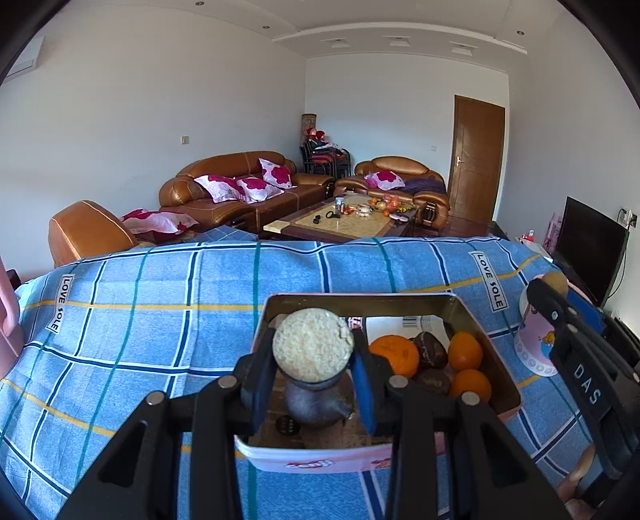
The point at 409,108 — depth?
3.08m
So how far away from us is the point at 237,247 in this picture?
0.29m
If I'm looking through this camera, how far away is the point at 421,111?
3.03m
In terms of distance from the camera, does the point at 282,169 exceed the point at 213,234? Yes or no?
Yes
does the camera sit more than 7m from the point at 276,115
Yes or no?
No
